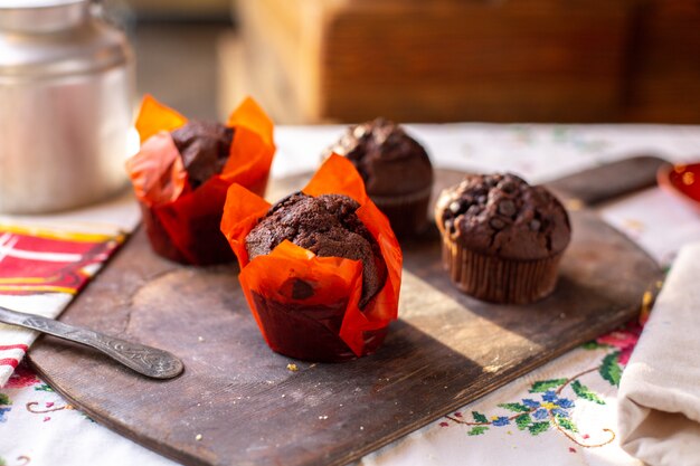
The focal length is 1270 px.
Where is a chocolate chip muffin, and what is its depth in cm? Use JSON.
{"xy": [321, 235], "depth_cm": 57.0}
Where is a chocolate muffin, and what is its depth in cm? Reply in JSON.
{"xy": [199, 170], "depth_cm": 64.7}
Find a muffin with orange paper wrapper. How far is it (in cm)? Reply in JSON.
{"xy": [318, 266], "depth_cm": 55.1}
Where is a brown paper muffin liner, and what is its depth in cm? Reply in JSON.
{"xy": [500, 275], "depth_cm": 63.2}
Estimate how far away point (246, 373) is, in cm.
56.2
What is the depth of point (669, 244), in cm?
72.0
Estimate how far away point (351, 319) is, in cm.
56.4
